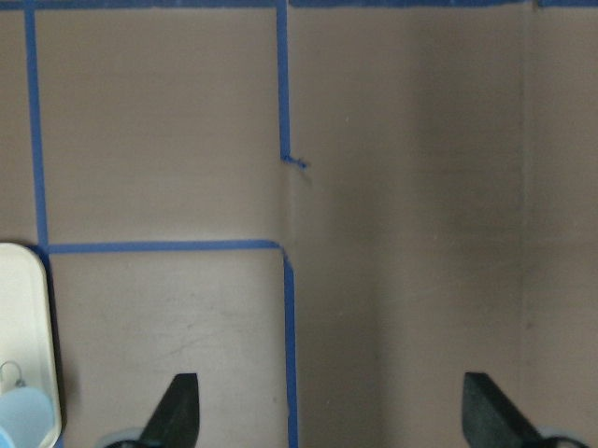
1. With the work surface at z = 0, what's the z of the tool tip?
The drop is 0.282 meters.
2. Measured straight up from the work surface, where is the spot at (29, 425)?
Its height is 0.056 meters.
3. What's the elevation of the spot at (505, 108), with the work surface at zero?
It's 0.000 meters up.
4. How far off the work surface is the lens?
The camera is at 0.435 meters.
